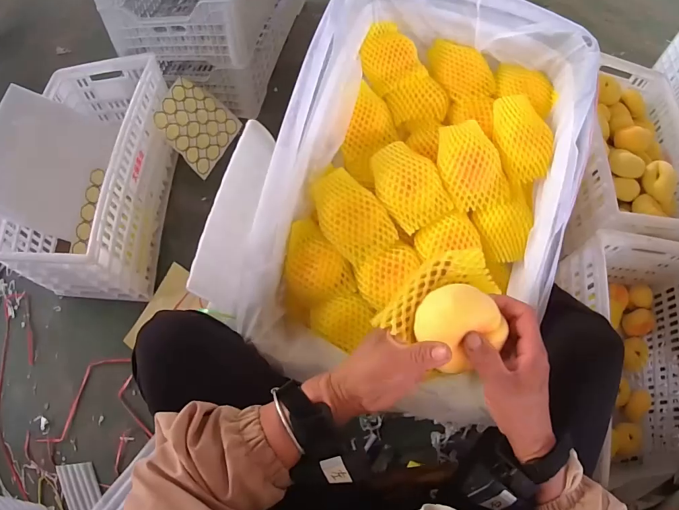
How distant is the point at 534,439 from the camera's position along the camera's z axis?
0.960ft

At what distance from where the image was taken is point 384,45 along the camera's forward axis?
1.812ft

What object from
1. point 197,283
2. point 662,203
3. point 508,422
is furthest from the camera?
point 662,203

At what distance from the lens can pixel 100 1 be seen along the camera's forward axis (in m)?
0.66

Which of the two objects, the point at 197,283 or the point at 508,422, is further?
the point at 197,283

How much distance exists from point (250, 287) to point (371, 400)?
0.22 m

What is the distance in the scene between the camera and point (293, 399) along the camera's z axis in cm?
33.4

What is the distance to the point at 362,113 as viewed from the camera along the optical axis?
1.767 ft

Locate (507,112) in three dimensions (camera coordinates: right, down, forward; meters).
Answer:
(0.220, -0.191, 0.493)

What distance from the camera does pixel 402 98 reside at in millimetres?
556

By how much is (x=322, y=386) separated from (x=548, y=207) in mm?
351

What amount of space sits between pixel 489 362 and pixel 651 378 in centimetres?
74.9

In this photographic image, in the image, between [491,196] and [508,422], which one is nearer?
[508,422]

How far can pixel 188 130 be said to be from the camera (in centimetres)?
85.0

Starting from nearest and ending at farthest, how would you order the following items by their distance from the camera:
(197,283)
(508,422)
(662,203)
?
(508,422) < (197,283) < (662,203)

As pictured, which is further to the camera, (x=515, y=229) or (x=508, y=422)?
(x=515, y=229)

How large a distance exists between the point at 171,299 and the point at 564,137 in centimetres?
77.9

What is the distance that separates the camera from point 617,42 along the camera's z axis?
1.21 metres

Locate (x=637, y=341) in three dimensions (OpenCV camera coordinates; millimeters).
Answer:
(647, 210, 724)

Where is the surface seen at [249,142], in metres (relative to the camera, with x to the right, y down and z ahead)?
(-0.127, -0.149, 0.540)

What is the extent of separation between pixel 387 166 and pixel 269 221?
0.16m

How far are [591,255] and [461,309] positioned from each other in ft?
1.44

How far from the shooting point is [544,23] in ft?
1.43
